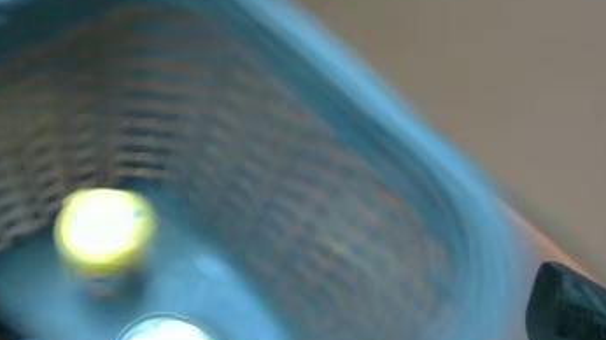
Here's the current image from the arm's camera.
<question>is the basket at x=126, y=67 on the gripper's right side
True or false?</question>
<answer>false</answer>
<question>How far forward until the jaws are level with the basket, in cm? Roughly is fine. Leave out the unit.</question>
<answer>27</answer>
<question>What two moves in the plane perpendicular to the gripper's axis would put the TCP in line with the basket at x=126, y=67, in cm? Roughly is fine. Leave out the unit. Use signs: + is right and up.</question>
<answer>-8, -7</answer>
